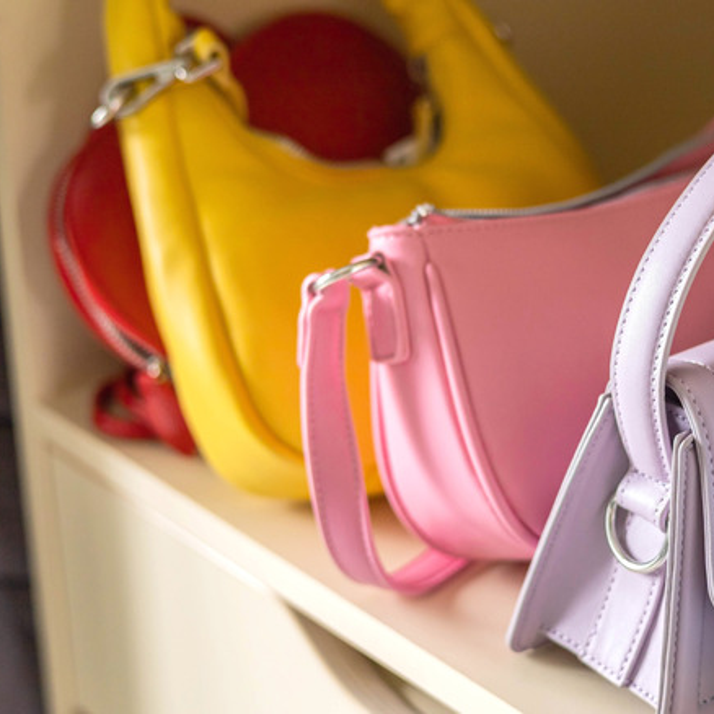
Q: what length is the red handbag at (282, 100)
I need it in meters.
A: 0.204 meters
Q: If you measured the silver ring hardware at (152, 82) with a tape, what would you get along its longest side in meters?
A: 0.054 meters
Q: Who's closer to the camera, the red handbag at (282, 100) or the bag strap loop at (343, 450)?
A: the bag strap loop
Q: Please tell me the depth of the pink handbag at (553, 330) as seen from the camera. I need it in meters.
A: 0.563 meters
